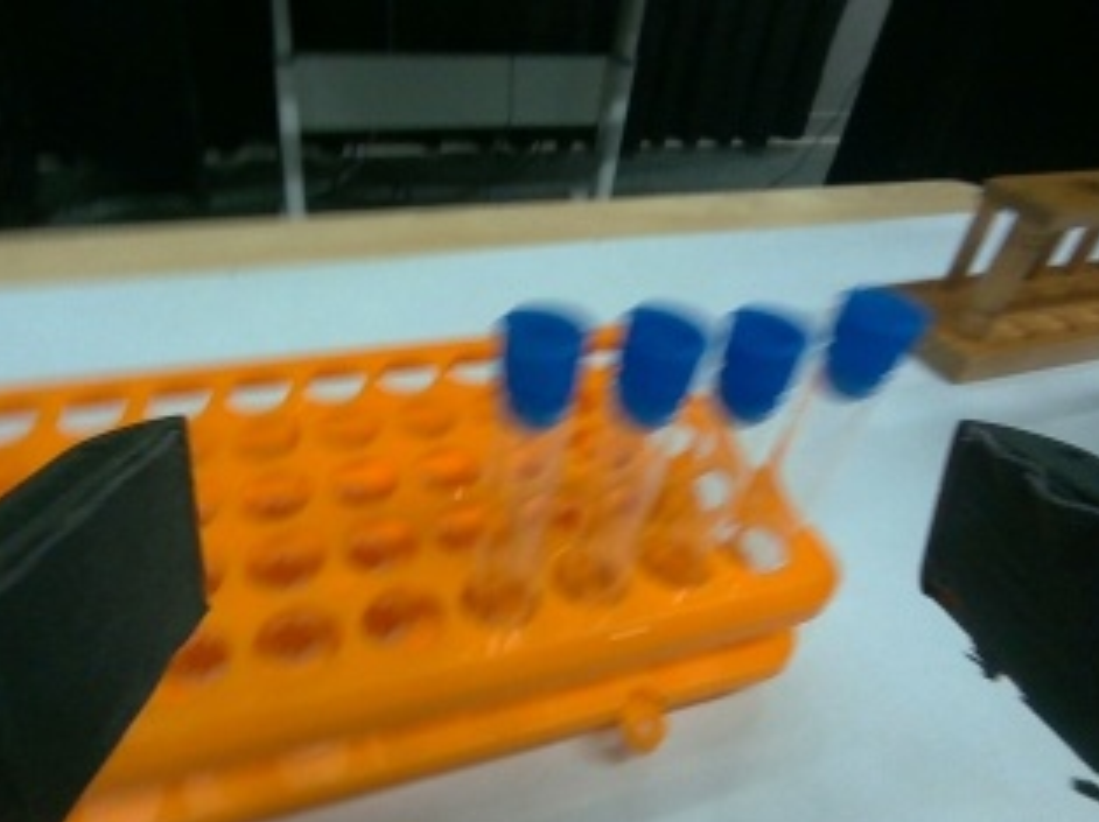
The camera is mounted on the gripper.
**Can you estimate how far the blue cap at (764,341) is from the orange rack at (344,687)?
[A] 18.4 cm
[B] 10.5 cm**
[B]

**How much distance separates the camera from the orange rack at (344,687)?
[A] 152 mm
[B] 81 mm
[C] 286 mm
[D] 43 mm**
[A]

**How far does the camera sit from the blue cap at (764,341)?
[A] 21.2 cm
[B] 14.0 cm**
[B]

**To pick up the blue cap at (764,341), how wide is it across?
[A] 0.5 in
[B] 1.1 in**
[A]

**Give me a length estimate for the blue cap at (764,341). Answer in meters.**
0.022 m.

